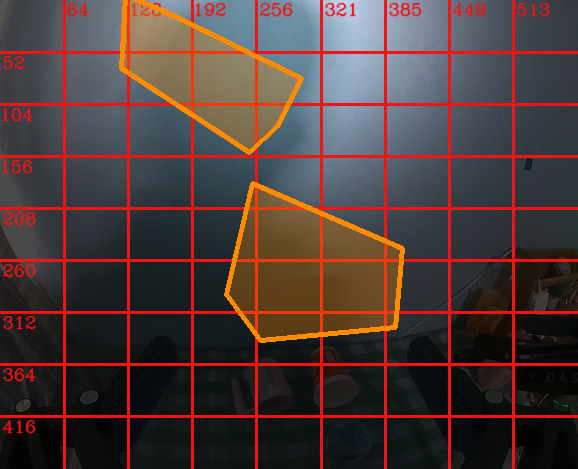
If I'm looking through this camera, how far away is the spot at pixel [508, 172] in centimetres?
Roughly 45.2 cm.
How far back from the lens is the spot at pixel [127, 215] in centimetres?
Roughly 41.3 cm from the viewpoint.
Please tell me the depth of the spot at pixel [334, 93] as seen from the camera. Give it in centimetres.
36.5 cm, roughly.
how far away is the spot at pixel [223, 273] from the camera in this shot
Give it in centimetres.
The spot at pixel [223, 273] sits about 48.8 cm away.
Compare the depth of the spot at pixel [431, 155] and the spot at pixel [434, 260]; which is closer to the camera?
Closer: the spot at pixel [431, 155]
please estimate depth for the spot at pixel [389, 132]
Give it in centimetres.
Depth: 40.1 cm.
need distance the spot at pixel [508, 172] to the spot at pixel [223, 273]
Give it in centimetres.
My estimate is 63.1 cm.
